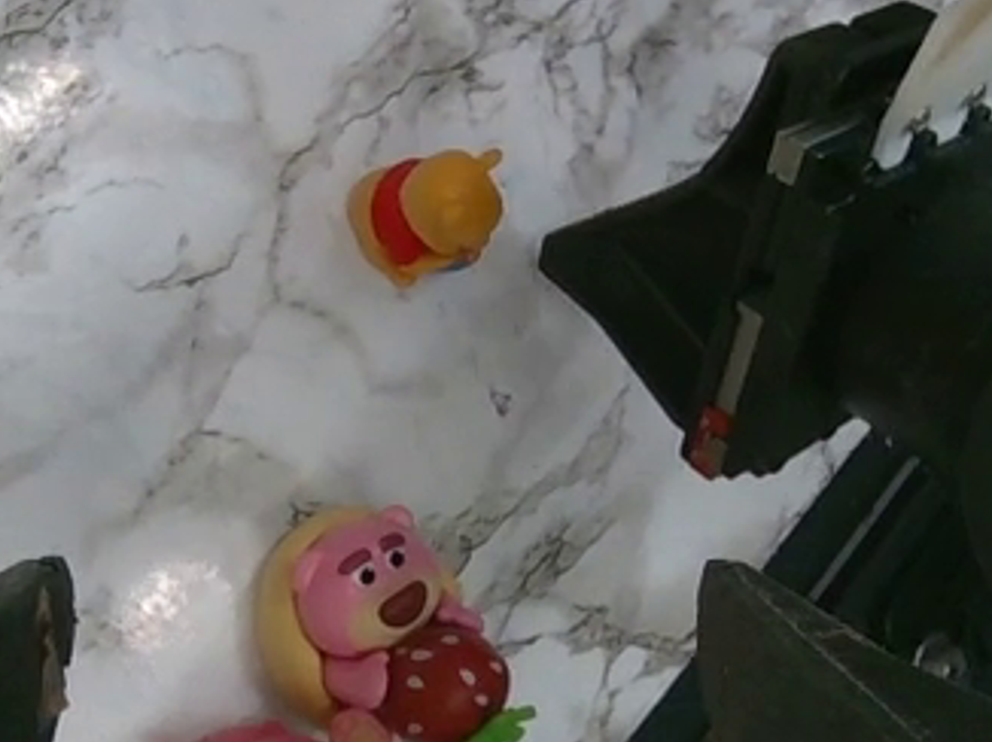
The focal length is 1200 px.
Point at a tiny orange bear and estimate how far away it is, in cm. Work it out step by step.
Location: (427, 214)
Opposite edges: (416, 160), (453, 270)
Apparent span = √((453 - 416)² + (270 - 160)²) = 116 px
Physical span ≈ 3.0 cm
Depth = focal length · physical span / apparent span = 1200 · 3.0 / 116 = 31.0 cm
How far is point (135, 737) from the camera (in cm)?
29.0
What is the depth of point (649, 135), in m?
0.384
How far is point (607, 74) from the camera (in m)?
0.376
